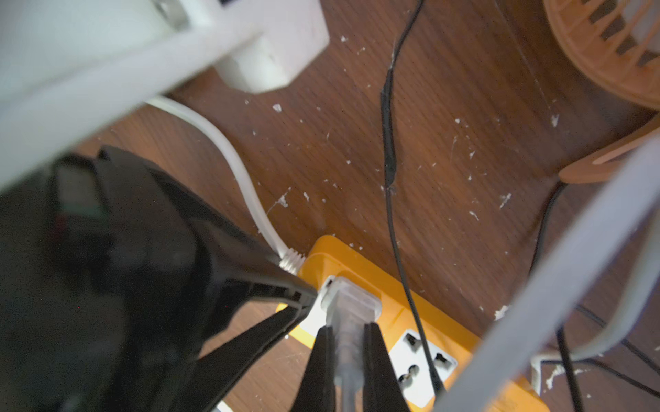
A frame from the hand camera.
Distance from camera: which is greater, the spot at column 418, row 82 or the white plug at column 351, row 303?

spot at column 418, row 82

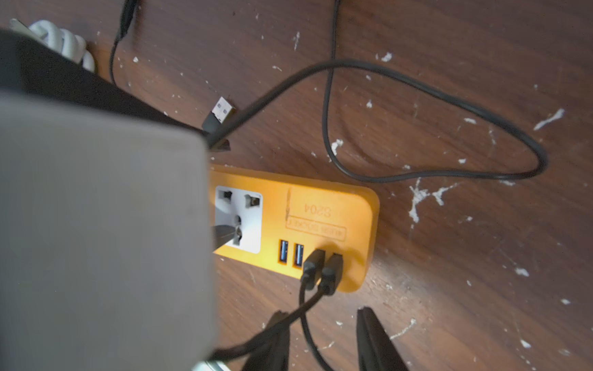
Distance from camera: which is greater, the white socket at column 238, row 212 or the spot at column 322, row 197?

white socket at column 238, row 212

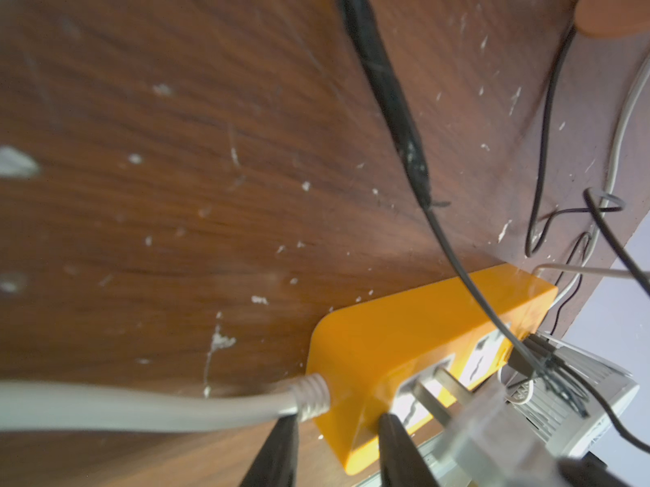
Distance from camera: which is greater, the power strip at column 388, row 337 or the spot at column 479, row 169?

spot at column 479, row 169

